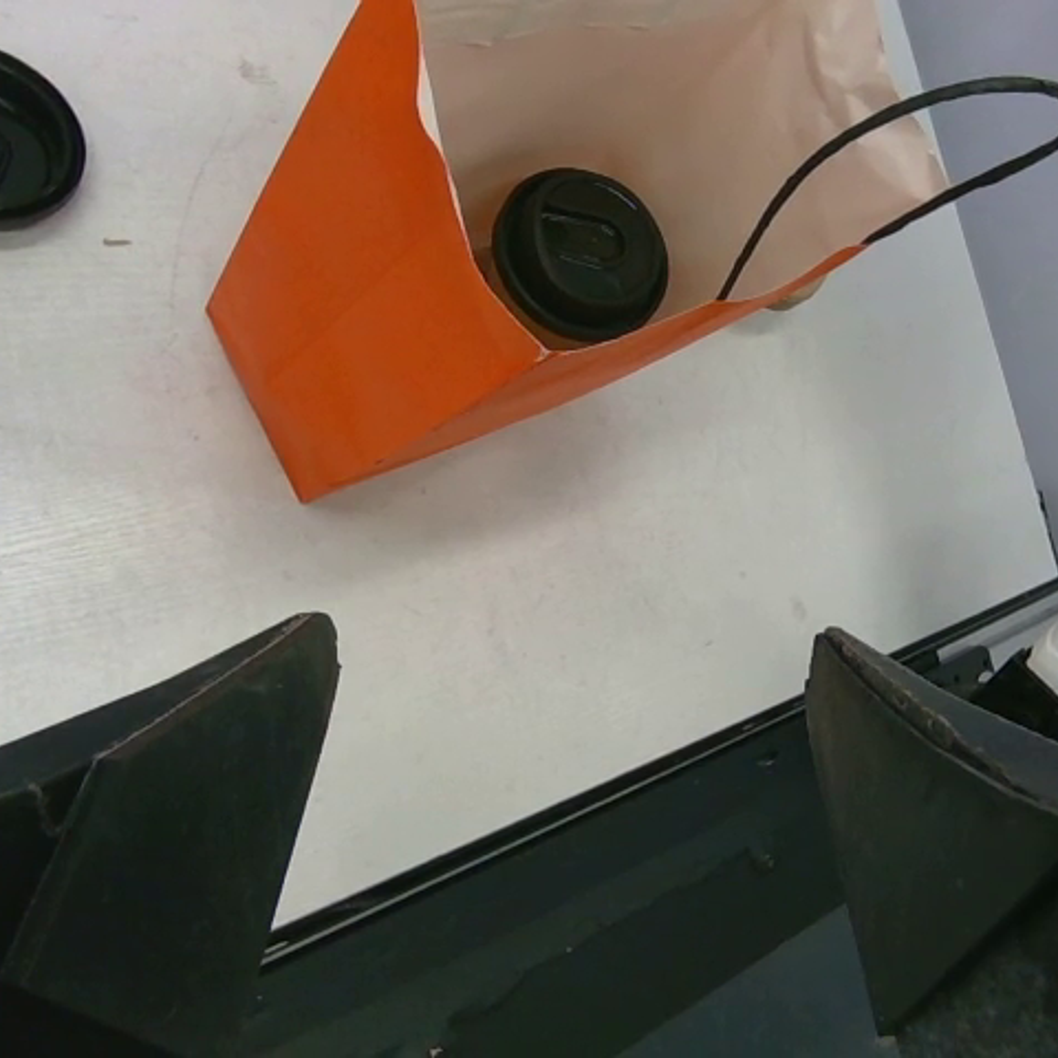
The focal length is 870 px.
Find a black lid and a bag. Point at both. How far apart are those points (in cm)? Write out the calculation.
Black lid: pixel (580, 247), depth ≈ 40.7 cm
Bag: pixel (757, 122), depth ≈ 37.9 cm
Offset in the image plane ≈ 9.1 cm
Depth offset = 40.7 - 37.9 = 2.8 cm
Total distance = √(offset in the image plane² + depth offset²) = √(9.1² + 2.8²) = 9.5 cm
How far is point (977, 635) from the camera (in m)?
0.732
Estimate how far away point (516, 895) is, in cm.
48.3
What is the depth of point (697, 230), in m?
0.427
